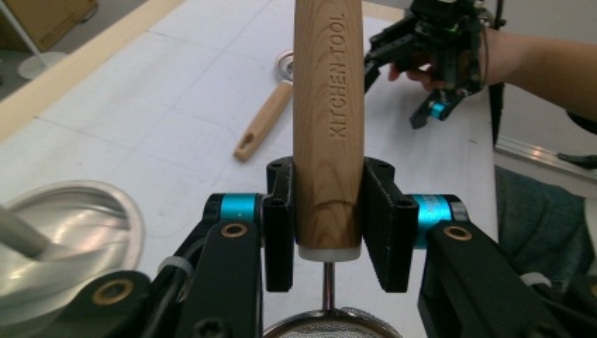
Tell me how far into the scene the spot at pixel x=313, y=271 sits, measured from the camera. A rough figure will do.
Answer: 26 cm
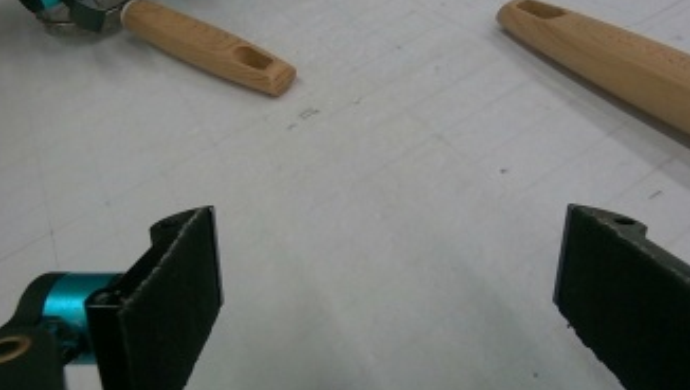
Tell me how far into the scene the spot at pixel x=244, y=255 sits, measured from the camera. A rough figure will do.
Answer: 15 cm
